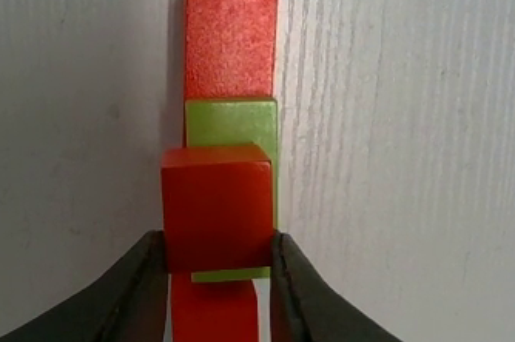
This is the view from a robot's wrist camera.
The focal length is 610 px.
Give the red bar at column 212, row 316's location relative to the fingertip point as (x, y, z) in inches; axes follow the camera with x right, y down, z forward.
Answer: (-0.1, 0.8, 0.7)
